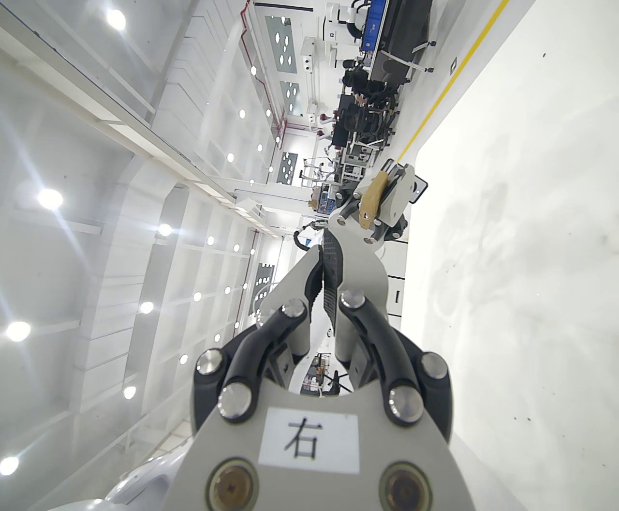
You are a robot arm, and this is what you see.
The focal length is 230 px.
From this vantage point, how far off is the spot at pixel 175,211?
Approximately 151.0 inches
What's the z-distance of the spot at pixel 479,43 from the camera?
Approximately 64.5 inches
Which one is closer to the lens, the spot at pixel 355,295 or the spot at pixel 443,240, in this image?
The spot at pixel 355,295
